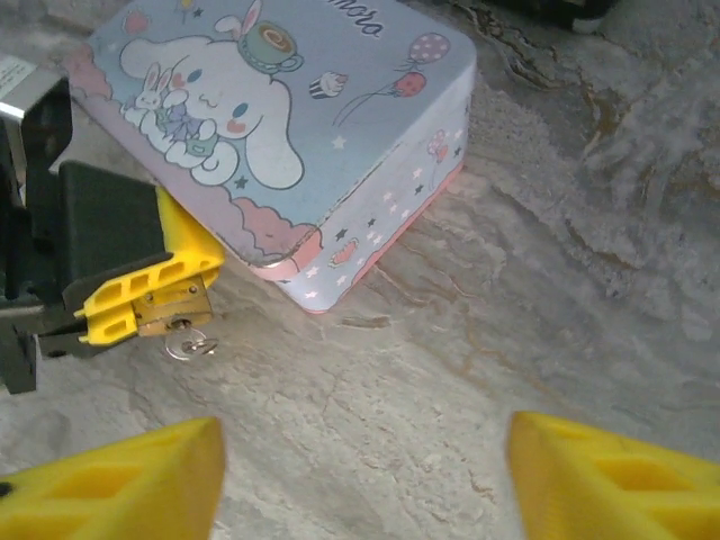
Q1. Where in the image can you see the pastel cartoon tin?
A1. <336, 146>

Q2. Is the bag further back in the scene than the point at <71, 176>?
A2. not found

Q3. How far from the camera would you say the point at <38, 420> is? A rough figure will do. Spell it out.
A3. twenty-three centimetres

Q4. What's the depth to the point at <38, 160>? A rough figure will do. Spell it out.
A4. twenty-one centimetres

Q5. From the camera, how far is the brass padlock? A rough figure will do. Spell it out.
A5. eighteen centimetres

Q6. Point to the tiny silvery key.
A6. <189, 342>

